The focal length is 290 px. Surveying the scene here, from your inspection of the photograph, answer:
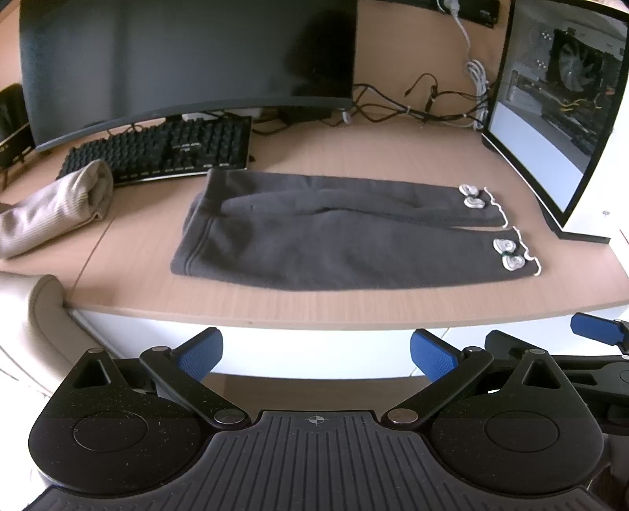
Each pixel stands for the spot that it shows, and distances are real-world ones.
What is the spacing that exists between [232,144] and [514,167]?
21.81 inches

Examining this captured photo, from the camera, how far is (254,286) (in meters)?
0.312

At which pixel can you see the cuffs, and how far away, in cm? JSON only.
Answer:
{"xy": [507, 256], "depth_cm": 33.0}

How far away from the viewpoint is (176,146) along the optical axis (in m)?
0.459

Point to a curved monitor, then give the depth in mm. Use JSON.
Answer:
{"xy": [185, 59], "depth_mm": 380}

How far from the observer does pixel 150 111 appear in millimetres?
438

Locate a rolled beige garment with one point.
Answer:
[55, 204]

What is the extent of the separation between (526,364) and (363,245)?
0.278m

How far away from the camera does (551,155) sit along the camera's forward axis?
37.3cm

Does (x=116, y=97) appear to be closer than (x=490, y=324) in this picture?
No

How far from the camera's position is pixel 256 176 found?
42.9 centimetres

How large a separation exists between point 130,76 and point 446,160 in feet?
2.078

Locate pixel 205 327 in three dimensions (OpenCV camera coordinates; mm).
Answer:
(-118, 71, 294)

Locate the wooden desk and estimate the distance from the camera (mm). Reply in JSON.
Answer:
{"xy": [315, 303], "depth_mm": 302}

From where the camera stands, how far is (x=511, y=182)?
0.480 metres

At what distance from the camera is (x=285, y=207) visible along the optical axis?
37.4cm

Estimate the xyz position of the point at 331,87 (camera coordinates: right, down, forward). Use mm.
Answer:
(26, -283, 421)

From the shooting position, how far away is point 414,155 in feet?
1.692

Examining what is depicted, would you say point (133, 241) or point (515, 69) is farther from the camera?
point (515, 69)

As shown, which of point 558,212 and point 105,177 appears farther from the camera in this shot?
point 105,177

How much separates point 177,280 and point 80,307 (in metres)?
0.150
